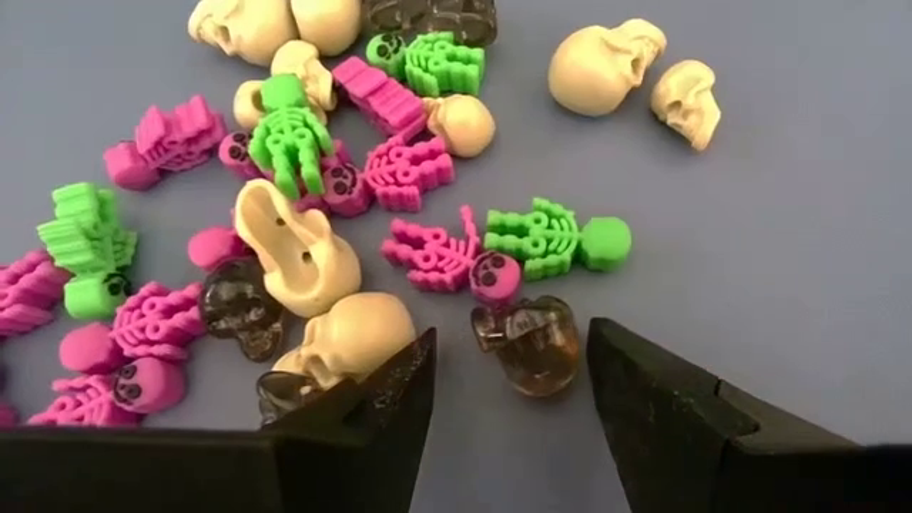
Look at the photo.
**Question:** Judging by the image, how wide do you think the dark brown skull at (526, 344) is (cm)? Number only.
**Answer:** 1.9

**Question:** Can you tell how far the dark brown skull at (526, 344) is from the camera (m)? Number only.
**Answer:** 0.099

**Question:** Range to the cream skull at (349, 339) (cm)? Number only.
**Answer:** 9.6

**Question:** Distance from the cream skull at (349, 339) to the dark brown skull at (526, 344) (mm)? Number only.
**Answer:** 37

